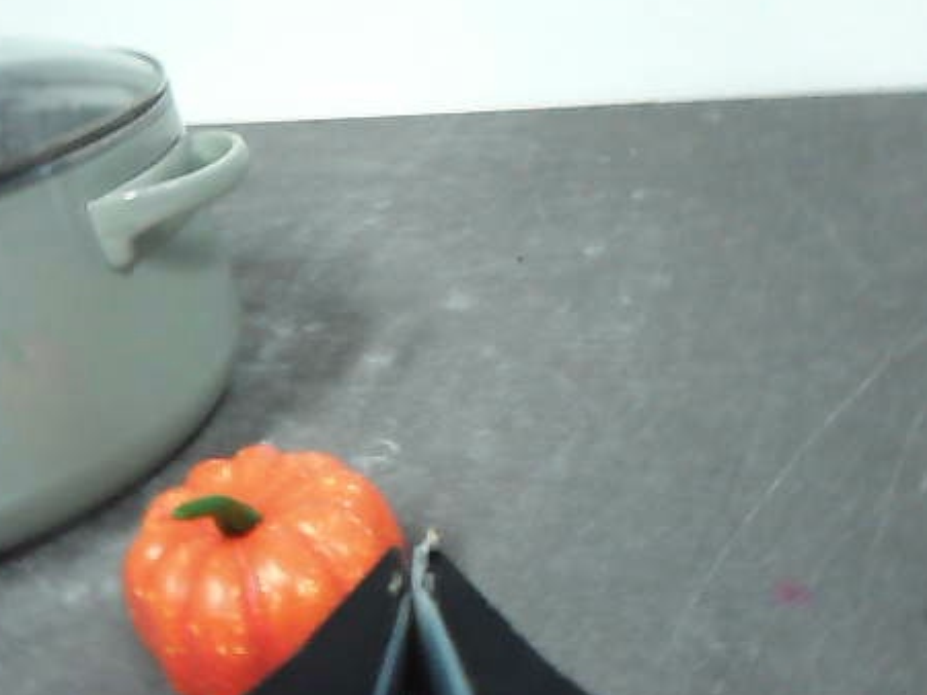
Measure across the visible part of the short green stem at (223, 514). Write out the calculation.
Real size ≈ 2.1 cm
Edge pixels: (185, 502), (256, 524)
Size in pixels = √((256 - 185)² + (524 - 502)²) = 74 px
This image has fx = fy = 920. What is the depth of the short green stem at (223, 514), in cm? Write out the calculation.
Depth = focal length · real size / size in pixels = 920 · 2.1 / 74 = 26.1 cm
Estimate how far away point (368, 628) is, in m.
0.102
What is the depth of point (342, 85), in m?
0.810
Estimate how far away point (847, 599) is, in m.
0.280
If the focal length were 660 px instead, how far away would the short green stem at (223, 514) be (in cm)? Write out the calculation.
Depth = focal length · real size / size in pixels = 660 · 2.1 / 74 = 18.7 cm
